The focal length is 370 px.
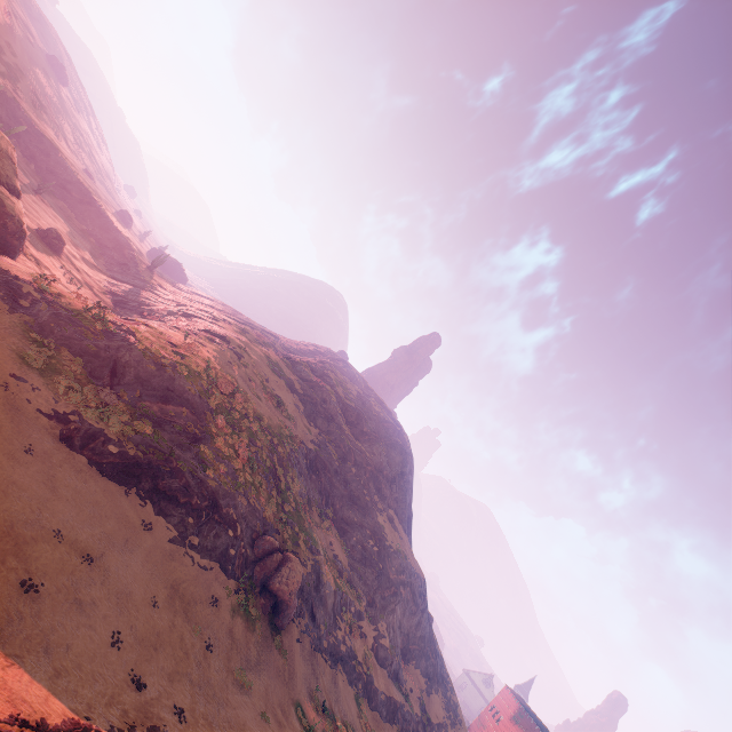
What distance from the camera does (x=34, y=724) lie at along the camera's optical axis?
8.41 m

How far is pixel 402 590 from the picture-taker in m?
43.9

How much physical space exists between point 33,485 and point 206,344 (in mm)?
21807

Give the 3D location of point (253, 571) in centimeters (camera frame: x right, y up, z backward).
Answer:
(-737, -1343, -2394)

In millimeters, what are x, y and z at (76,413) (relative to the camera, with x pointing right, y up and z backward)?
(-14495, -2373, -18297)

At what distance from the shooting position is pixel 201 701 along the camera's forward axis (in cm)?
1441

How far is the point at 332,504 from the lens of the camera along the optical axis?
42.9 metres

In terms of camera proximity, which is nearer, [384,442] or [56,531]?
[56,531]

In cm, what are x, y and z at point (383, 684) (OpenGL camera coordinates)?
(161, -2886, -3316)

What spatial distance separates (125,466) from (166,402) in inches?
217

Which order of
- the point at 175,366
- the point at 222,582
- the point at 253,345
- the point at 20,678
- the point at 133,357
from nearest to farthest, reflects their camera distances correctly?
the point at 20,678 → the point at 222,582 → the point at 133,357 → the point at 175,366 → the point at 253,345

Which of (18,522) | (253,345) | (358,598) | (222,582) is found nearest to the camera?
(18,522)

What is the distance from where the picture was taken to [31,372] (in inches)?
683

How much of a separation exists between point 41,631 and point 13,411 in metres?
9.35

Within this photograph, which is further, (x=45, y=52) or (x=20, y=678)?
(x=45, y=52)

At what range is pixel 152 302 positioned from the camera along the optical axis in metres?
47.1

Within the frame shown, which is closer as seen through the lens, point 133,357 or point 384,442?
point 133,357

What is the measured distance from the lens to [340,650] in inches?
1172

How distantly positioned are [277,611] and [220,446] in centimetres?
1151

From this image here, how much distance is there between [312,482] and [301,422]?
7568 millimetres

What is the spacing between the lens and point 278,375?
48.1m

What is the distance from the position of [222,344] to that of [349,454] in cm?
2349

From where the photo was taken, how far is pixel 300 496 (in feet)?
120
